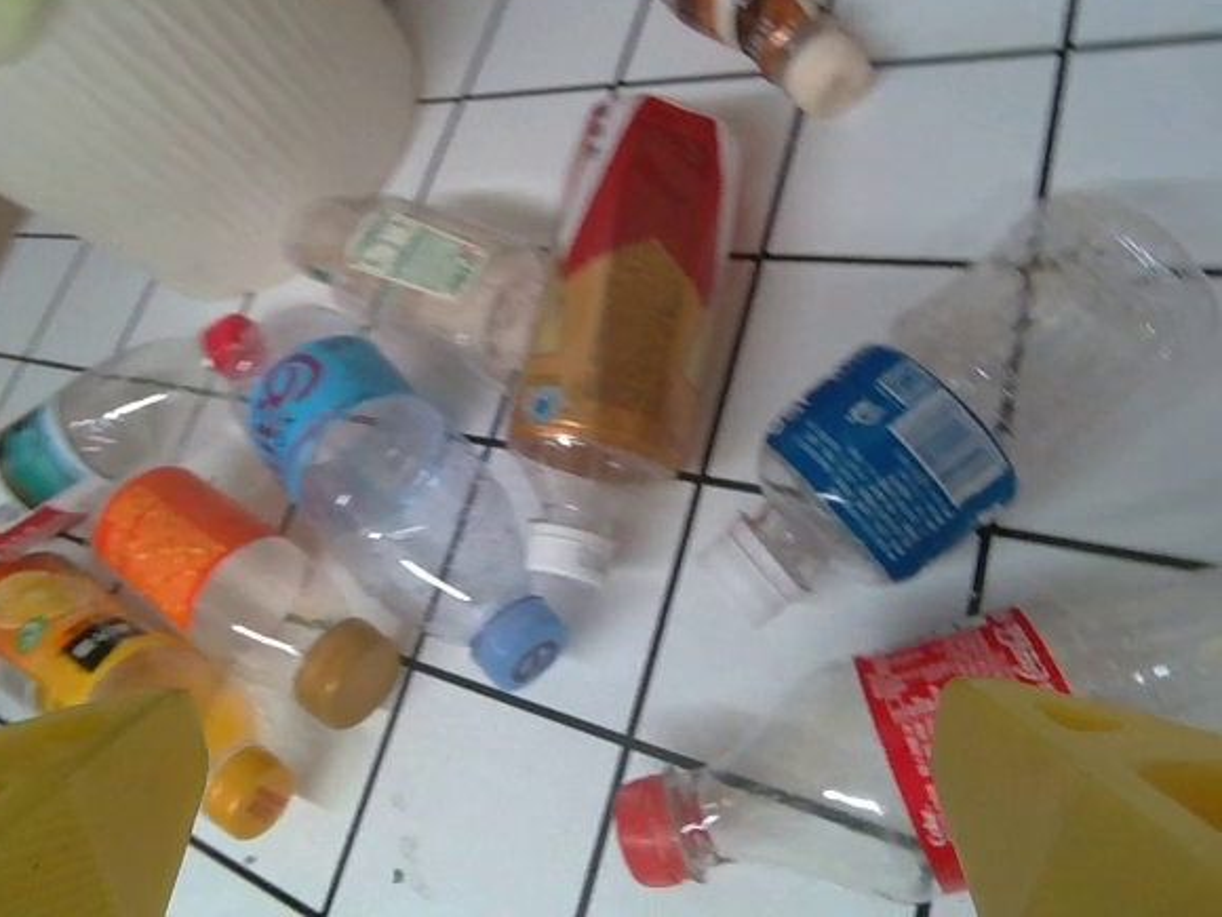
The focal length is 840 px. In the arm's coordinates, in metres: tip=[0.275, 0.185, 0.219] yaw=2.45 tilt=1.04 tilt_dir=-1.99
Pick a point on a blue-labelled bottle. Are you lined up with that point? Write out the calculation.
Blue-labelled bottle: at (885, 454)
Where the gripper would land if it went straight down: (822, 817)
Offset right in the image ≈ 0.037 m
Offset up in the image ≈ 0.090 m
Image right, in the arm's axes = (cos(yaw), sin(yaw)) = (cos(2.45), sin(2.45)) = (-0.770, 0.638)
Image up, in the arm's axes = (-sin(yaw), cos(yaw)) = (-0.638, -0.770)
Move = offset right × image right + offset up × image up = 0.037 × (-0.770, 0.638) + 0.090 × (-0.638, -0.770) = (-0.086, -0.046) m
Goal = tip + move = (0.275, 0.185) + (-0.086, -0.046) = (0.189, 0.139) m
Distance to move = √((-0.086)² + (-0.046)²) = 0.098 m
Lined up (within 0.02 m)? 0.098 ≥ 0.02, so no
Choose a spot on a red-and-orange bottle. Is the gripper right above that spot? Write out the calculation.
Red-and-orange bottle: at (622, 306)
Where the gripper would land if it went straight down: (822, 817)
Offset right in the image ≈ -0.035 m
Offset up in the image ≈ 0.162 m
Image right, in the arm's axes = (cos(yaw), sin(yaw)) = (cos(2.45), sin(2.45)) = (-0.770, 0.638)
Image up, in the arm's axes = (-sin(yaw), cos(yaw)) = (-0.638, -0.770)
Move = offset right × image right + offset up × image up = -0.035 × (-0.770, 0.638) + 0.162 × (-0.638, -0.770) = (-0.076, -0.147) m
Goal = tip + move = (0.275, 0.185) + (-0.076, -0.147) = (0.199, 0.038) m
Distance to move = √((-0.076)² + (-0.147)²) = 0.165 m
Lined up (within 0.02 m)? 0.165 ≥ 0.02, so no
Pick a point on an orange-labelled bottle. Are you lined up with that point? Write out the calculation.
Orange-labelled bottle: at (222, 570)
Where the gripper would land if it went straight down: (822, 817)
Offset right in the image ≈ -0.217 m
Offset up in the image ≈ 0.099 m
Image right, in the arm's axes = (cos(yaw), sin(yaw)) = (cos(2.45), sin(2.45)) = (-0.770, 0.638)
Image up, in the arm's axes = (-sin(yaw), cos(yaw)) = (-0.638, -0.770)
Move = offset right × image right + offset up × image up = -0.217 × (-0.770, 0.638) + 0.099 × (-0.638, -0.770) = (0.104, -0.215) m
Goal = tip + move = (0.275, 0.185) + (0.104, -0.215) = (0.379, -0.030) m
Distance to move = √(0.104² + (-0.215)²) = 0.239 m
Lined up (within 0.02 m)? 0.239 ≥ 0.02, so no
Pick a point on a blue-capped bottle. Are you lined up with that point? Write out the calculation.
Blue-capped bottle: at (401, 496)
Where the gripper would land if it went straight down: (822, 817)
Offset right in the image ≈ -0.132 m
Offset up in the image ≈ 0.115 m
Image right, in the arm's axes = (cos(yaw), sin(yaw)) = (cos(2.45), sin(2.45)) = (-0.770, 0.638)
Image up, in the arm's axes = (-sin(yaw), cos(yaw)) = (-0.638, -0.770)
Move = offset right × image right + offset up × image up = -0.132 × (-0.770, 0.638) + 0.115 × (-0.638, -0.770) = (0.028, -0.173) m
Goal = tip + move = (0.275, 0.185) + (0.028, -0.173) = (0.303, 0.012) m
Distance to move = √(0.028² + (-0.173)²) = 0.175 m
Lined up (within 0.02 m)? 0.175 ≥ 0.02, so no
